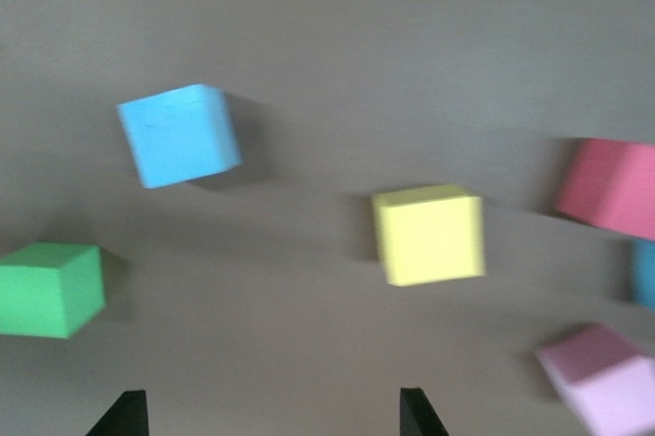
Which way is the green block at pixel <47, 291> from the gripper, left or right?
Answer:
left
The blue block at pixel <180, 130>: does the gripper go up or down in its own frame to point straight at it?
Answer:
Move the gripper up.
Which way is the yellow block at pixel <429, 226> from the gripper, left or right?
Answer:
right
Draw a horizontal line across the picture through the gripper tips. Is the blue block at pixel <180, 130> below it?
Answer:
No.
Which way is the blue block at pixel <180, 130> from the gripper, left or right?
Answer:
left
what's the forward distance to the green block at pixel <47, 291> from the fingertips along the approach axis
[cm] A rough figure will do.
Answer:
It's 17 centimeters.
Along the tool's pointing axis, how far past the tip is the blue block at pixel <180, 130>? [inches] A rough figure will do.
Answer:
6 inches from the fingertips.
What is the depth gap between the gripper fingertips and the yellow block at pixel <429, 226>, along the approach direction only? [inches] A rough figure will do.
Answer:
Approx. 6 inches.
